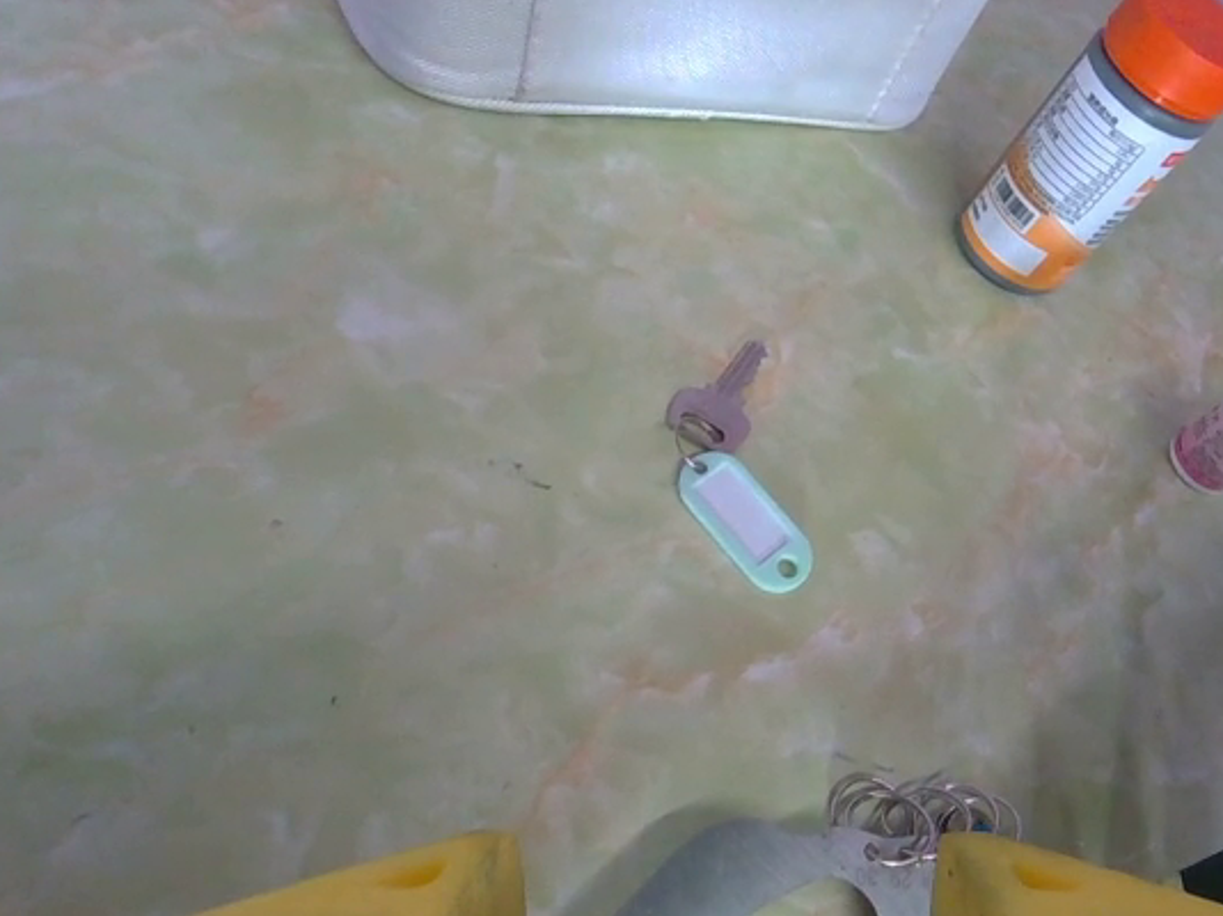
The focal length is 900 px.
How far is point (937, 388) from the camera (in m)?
0.330
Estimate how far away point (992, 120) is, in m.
0.438
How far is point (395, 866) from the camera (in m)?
0.081
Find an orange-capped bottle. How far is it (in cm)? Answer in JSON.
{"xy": [1171, 58], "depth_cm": 29.0}
